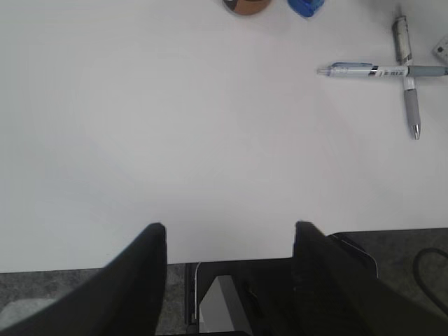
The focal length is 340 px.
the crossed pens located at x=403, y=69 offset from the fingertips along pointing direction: 279 mm
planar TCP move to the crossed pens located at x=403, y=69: Right 187 mm; up 26 mm
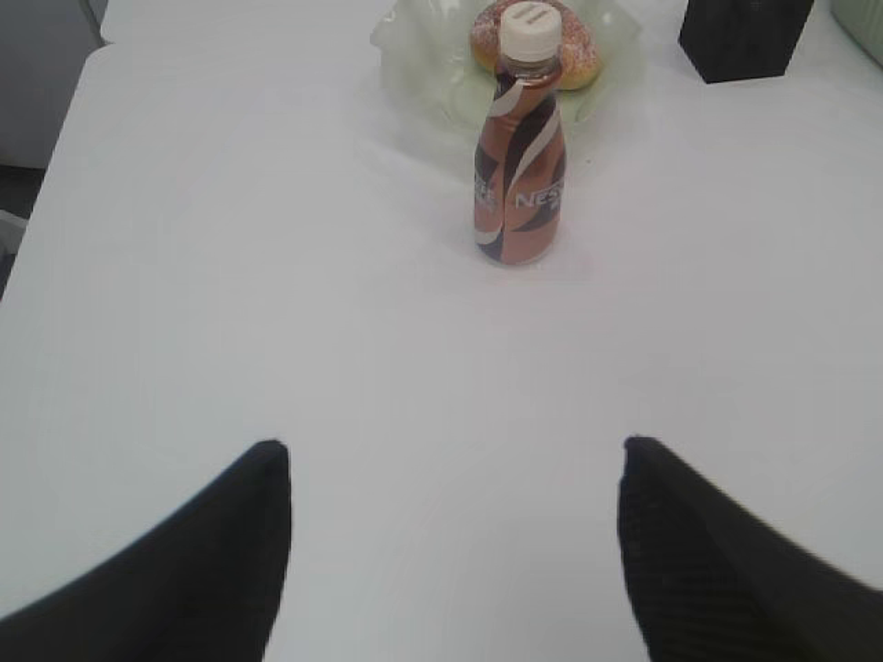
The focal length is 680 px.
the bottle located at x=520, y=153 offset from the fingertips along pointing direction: 300 mm
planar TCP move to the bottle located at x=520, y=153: Right 41 mm; up 15 mm
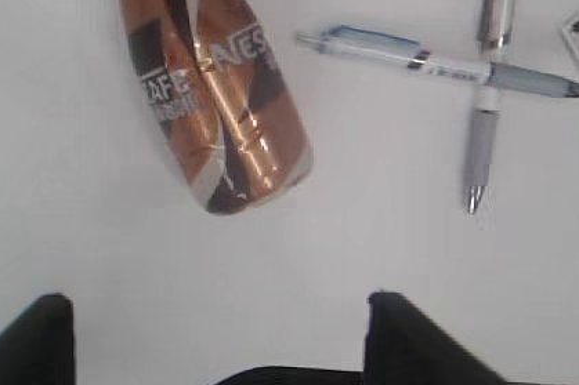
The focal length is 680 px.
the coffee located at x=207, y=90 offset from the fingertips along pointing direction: 163 mm
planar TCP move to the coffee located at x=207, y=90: Left 4 mm; up 2 mm
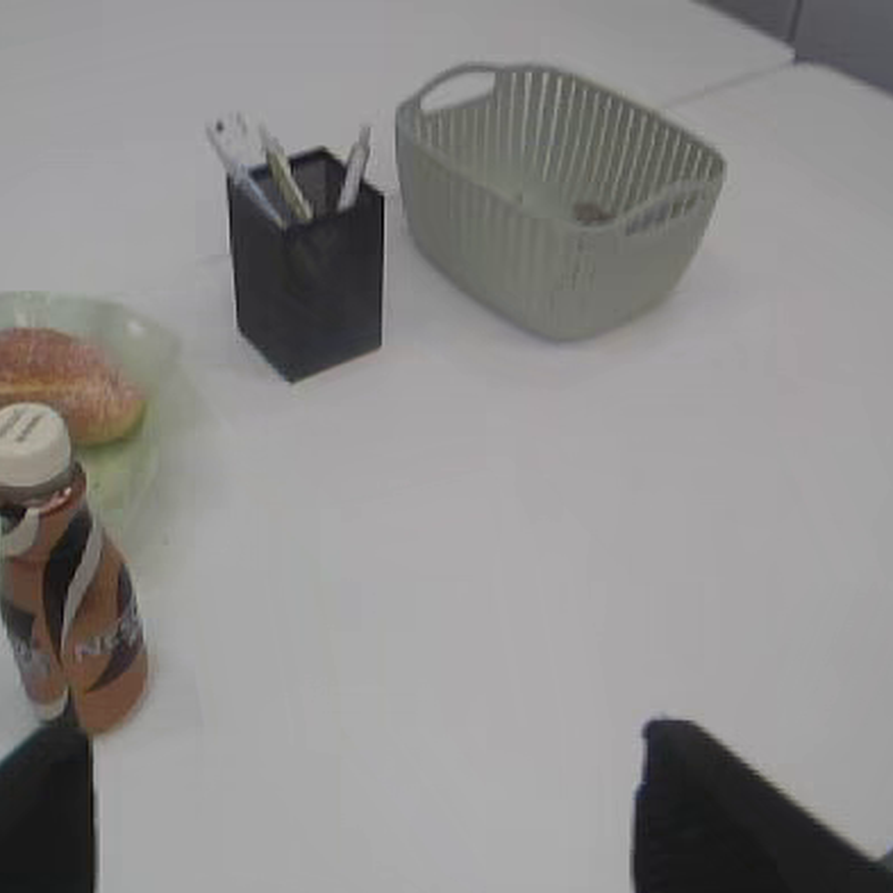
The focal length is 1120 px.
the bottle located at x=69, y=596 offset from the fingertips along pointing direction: 315 mm
